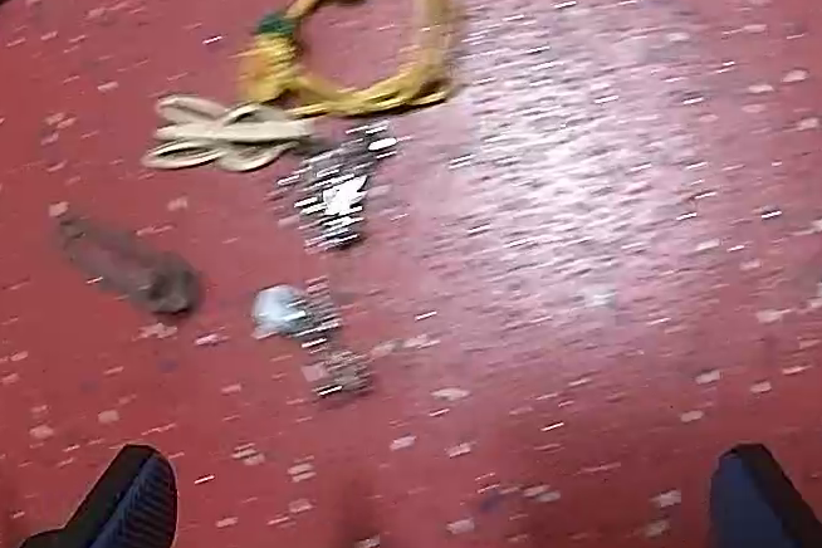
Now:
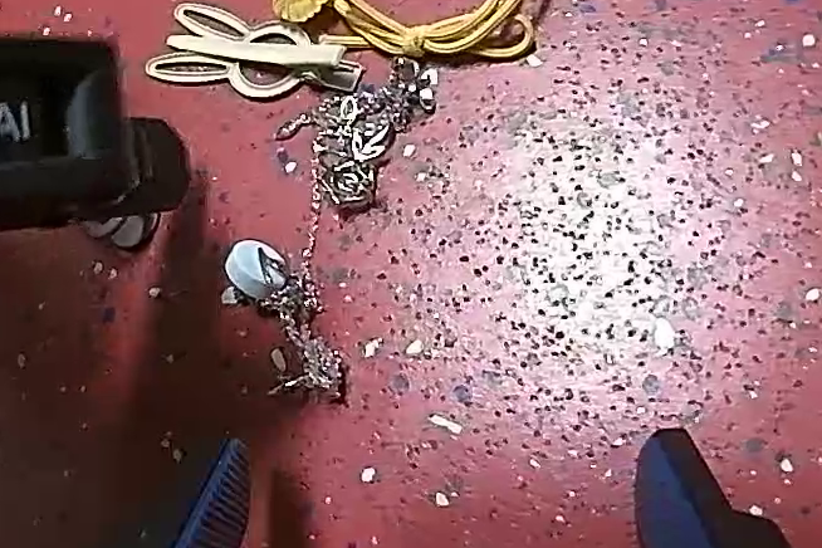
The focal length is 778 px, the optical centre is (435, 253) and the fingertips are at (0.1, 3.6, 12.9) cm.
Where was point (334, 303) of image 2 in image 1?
[350, 319]
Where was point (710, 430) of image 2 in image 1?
[645, 360]
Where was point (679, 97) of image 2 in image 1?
[577, 107]
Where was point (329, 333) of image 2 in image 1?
[351, 343]
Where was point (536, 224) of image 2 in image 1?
[485, 230]
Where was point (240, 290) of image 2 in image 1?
[272, 326]
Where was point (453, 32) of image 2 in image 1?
[389, 91]
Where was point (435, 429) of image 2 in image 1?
[444, 399]
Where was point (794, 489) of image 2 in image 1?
[717, 394]
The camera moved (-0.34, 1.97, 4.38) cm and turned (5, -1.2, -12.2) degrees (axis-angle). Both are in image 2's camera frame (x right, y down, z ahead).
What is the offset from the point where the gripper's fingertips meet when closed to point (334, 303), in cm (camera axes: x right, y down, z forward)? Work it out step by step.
Match in image 1: (350, 319)
Lens distortion: small
With the camera's turn undone = (350, 319) rotated by (-5, 1.2, 12.2) degrees = (346, 369)
Shift in y = 369 - 303 = 66 px
Pixels from centre = 369 - 253 = 116 px
Depth = (focal length × move down - pixels from centre × move ahead) / shift = (778 × 1.97 - 116 × 4.38) / 66 = (1532.66 - 508.08) / 66 = 1024.58 / 66 = 15.5 cm
Right of the camera = (x - centre x) × depth / focal length = (334 - 435) × 15.5 / 778 = -2.0 cm
Down from the camera = (y - centre y) × depth / focal length = (303 - 253) × 15.5 / 778 = 1.0 cm
From the fingertips = (right, down, depth) - fingertips = (-2.0, 1.0, 15.5) - (0.1, 3.6, 12.9) = (-2.1, -2.6, 2.6) cm
If I closed now, would that point be between the fingertips? no
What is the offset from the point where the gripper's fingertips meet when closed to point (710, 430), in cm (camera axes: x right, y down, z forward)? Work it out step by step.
Match in image 1: (645, 360)
Lens distortion: too large to triangulate
Depth ≈ 12.8 cm
Right of the camera ≈ 4.8 cm
Down from the camera ≈ 3.1 cm
From the fingertips = (right, down, depth) - fingertips = (4.8, 3.1, 12.8) - (0.1, 3.6, 12.9) = (4.7, -0.5, -0.1) cm
If I closed now, would that point be between the fingertips? maybe
